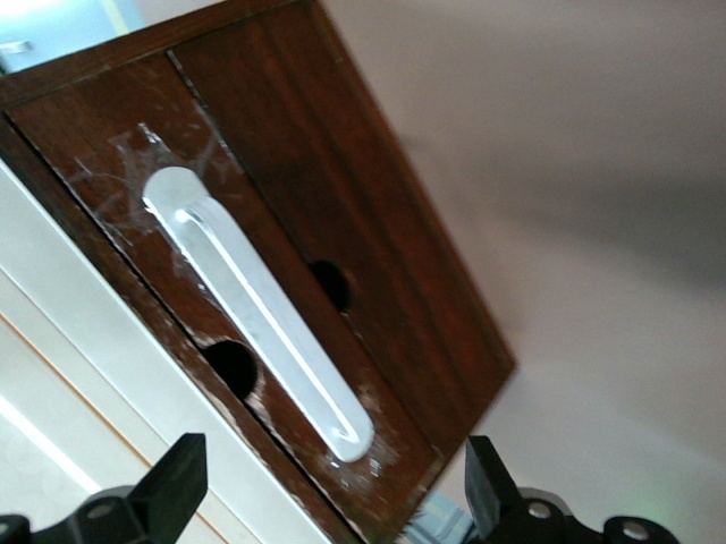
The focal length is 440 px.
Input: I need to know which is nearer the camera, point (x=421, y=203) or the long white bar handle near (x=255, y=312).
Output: The long white bar handle near (x=255, y=312).
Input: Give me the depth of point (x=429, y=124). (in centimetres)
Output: 31.5 cm.
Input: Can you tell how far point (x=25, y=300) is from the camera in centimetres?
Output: 20.5 cm.
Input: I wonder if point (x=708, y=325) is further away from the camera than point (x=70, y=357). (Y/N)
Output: Y.
